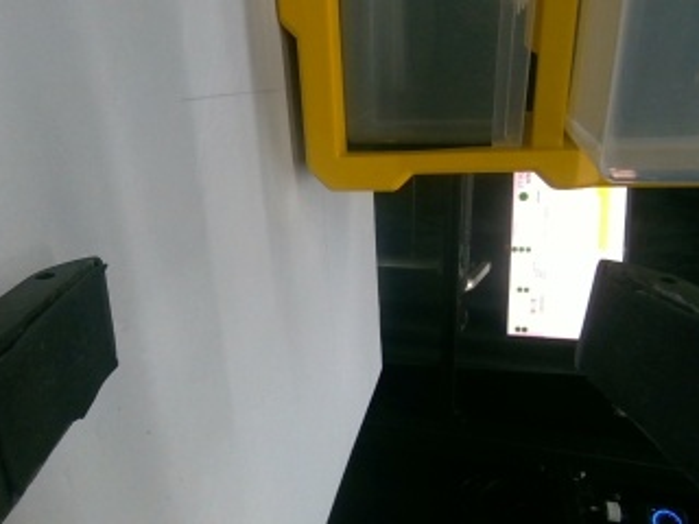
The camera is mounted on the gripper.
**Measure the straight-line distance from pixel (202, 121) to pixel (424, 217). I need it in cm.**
158.0 centimeters

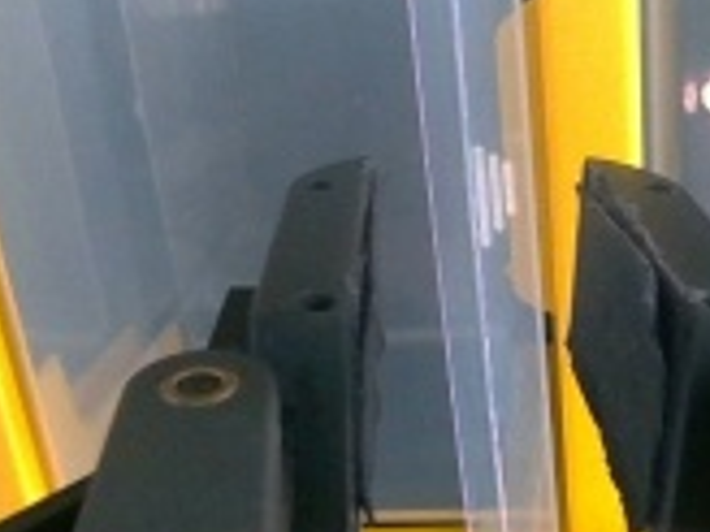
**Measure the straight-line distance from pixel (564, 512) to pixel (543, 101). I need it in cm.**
6.4 centimeters

